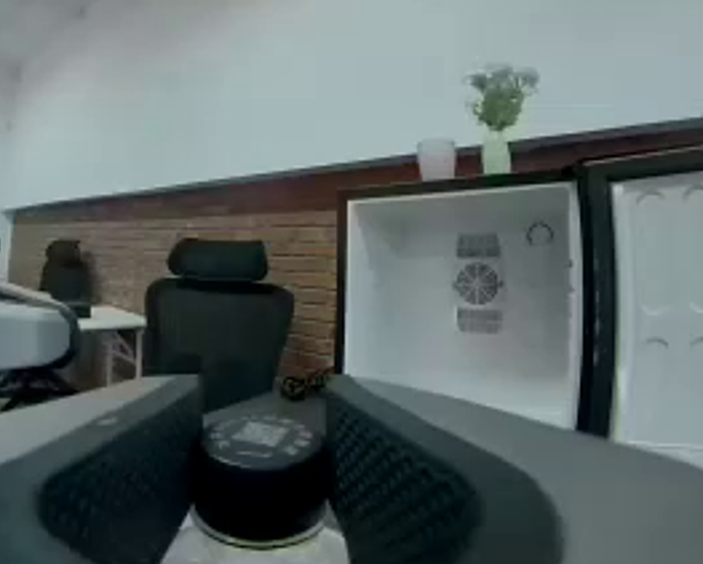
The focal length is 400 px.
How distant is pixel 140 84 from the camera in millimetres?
1948

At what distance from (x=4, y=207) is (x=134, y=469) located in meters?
4.75

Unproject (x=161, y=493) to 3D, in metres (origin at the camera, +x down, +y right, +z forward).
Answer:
(0.056, -0.045, 0.094)

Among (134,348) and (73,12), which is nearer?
(134,348)

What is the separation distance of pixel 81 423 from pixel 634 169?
61.0cm

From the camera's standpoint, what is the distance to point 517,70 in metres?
0.77

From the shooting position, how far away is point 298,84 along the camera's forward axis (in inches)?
55.42

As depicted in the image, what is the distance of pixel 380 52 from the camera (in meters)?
1.23

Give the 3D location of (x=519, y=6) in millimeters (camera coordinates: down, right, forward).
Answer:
(-778, 541, 1006)

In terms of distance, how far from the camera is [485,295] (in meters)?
0.85

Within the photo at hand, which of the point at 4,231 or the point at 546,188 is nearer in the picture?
the point at 546,188

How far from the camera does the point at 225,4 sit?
1584 millimetres

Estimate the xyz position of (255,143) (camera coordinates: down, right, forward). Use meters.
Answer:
(-0.554, -0.382, 1.525)

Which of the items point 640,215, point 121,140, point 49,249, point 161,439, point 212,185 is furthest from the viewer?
point 49,249

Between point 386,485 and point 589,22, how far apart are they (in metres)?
1.29

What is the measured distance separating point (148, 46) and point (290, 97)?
1.27 metres

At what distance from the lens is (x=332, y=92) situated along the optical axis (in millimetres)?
1336

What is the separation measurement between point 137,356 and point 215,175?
116.7 centimetres

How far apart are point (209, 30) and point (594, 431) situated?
208.2 centimetres

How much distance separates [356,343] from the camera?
78.1 centimetres

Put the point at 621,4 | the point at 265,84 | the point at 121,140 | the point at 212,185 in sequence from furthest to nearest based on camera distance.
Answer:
1. the point at 121,140
2. the point at 212,185
3. the point at 265,84
4. the point at 621,4

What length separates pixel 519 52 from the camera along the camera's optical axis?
1028mm

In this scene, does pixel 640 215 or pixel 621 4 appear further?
pixel 621 4
